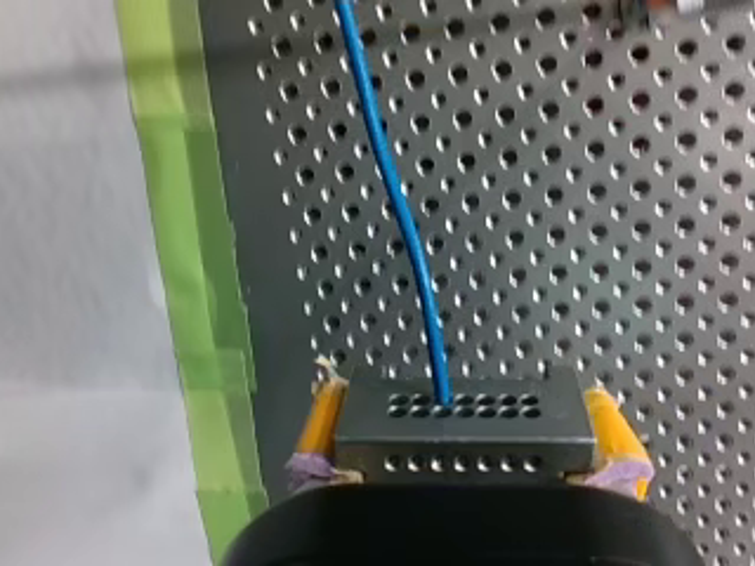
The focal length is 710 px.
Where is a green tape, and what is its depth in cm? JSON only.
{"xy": [149, 31], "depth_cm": 33.2}
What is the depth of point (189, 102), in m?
0.342
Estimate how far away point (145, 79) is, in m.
0.340
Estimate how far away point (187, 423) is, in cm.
40.8
